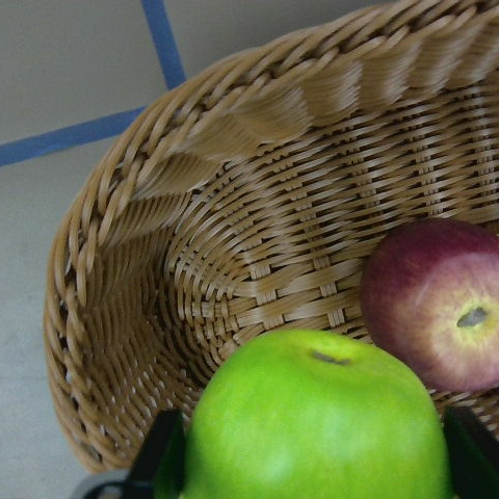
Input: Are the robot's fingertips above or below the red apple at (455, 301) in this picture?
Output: Below
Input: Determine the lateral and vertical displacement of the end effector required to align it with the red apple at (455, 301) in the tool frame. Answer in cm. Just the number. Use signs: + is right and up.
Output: (5.9, 3.4)
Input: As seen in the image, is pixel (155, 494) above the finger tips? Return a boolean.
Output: False
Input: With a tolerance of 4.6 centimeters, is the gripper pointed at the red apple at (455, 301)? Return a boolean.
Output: False
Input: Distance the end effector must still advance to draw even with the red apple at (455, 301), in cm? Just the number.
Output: 3.4
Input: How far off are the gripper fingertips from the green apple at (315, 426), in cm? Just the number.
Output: 2.8
